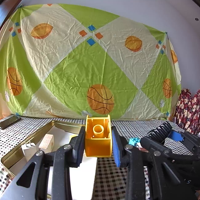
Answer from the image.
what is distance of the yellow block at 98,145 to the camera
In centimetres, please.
10.0 centimeters.
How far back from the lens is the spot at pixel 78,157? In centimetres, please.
6.7 centimeters.
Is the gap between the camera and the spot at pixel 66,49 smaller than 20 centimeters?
No.
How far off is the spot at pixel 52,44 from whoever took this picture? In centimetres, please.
38.3 centimeters.
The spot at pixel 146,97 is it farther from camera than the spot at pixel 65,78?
Yes.
